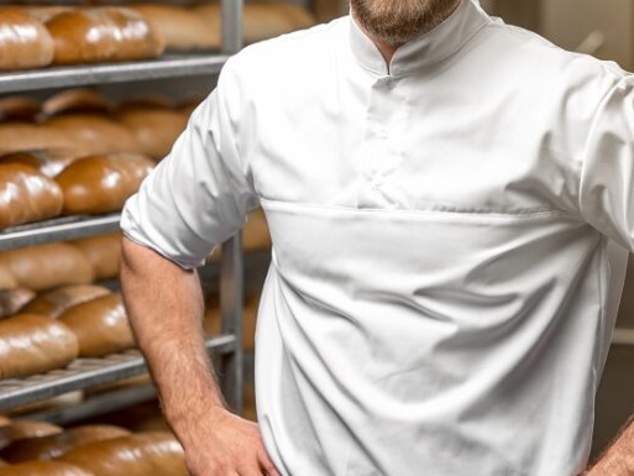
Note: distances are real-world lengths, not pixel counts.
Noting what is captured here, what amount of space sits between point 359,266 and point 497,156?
22 cm

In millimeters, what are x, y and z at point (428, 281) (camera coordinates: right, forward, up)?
(134, 2049, -52)

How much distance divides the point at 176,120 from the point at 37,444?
106cm

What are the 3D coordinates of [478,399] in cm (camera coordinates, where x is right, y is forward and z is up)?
(19, 204, -19)

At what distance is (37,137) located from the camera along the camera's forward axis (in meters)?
3.87

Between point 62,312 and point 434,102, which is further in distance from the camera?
point 62,312

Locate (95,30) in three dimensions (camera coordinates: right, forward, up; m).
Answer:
(-0.42, 3.28, 0.40)

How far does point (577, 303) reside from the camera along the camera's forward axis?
2084 mm

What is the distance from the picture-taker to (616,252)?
2.12m

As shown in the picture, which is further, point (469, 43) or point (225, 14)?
point (225, 14)

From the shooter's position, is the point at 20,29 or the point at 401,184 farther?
the point at 20,29

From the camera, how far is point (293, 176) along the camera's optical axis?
2166 millimetres

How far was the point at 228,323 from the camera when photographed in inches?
133

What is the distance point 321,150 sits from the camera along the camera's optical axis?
2.14 meters

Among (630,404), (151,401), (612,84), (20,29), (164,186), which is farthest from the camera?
(630,404)

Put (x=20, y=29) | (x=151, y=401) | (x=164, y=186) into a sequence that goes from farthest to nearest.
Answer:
(x=151, y=401), (x=20, y=29), (x=164, y=186)

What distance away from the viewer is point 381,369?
6.85ft

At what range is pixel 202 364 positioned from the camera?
2.36 metres

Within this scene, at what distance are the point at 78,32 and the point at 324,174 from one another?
125cm

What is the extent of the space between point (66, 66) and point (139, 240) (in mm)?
912

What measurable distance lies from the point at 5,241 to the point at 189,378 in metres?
0.68

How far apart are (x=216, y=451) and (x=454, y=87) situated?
0.58 metres

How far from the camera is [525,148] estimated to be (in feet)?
6.62
